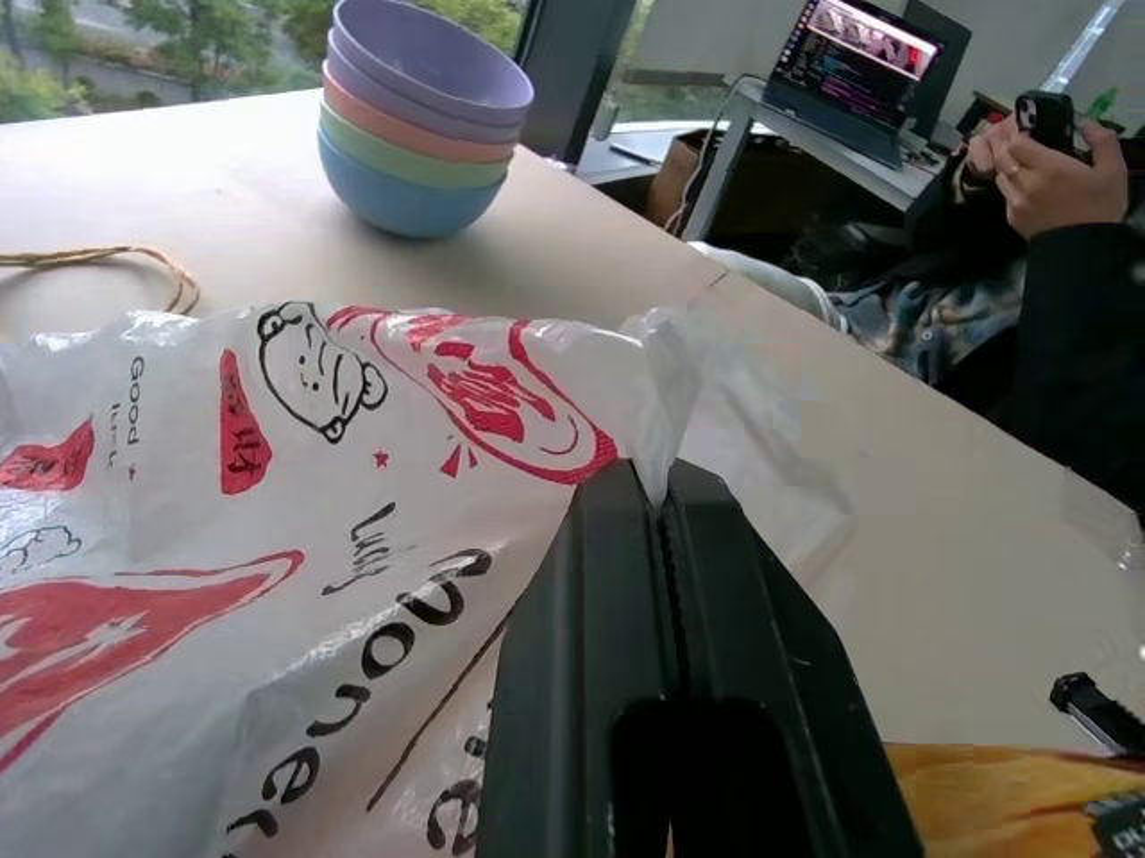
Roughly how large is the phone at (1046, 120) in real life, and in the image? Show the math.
Real size ~ 5.1 cm
Edges: (1046, 93), (1046, 145)
Apparent size = 145 - 93 = 52 px
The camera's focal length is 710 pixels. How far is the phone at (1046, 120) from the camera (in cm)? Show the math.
Distance from the camera = focal length * real size / apparent size = 710 * 5.1 / 52 = 69.6 cm
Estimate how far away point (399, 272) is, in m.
0.43
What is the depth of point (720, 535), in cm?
7.4
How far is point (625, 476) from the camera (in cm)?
8.8
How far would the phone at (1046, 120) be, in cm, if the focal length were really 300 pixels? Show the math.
Distance from the camera = focal length * real size / apparent size = 300 * 5.1 / 52 = 29.4 cm
